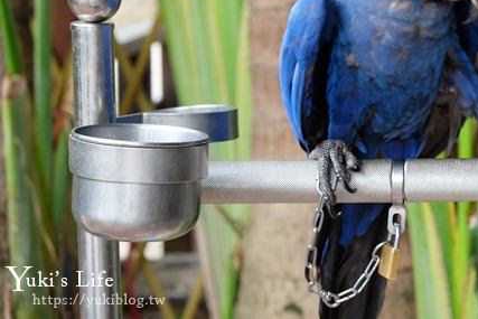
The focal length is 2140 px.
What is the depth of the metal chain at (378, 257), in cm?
173.6
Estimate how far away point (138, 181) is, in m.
1.511
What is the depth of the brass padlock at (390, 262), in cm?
171.3
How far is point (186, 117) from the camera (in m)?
1.700
